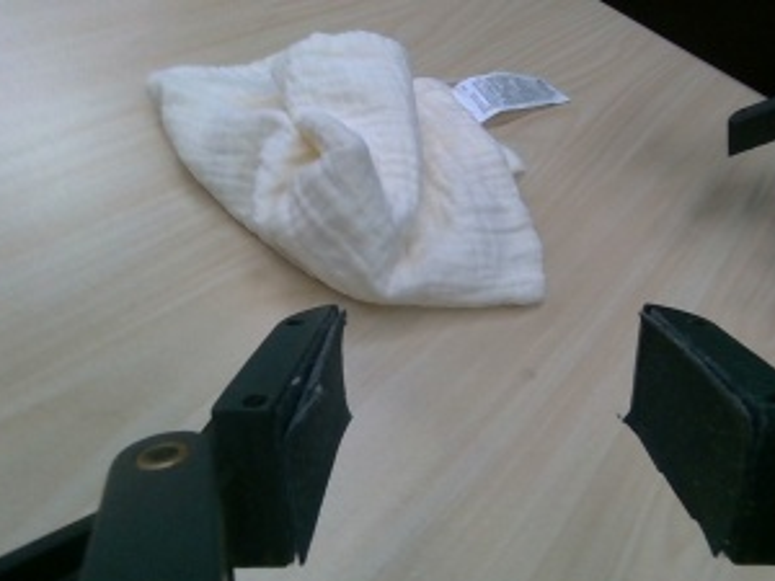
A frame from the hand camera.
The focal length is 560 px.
<question>Grasp planning: width of the white cloth (cm)? Number only.</question>
<answer>17.9</answer>
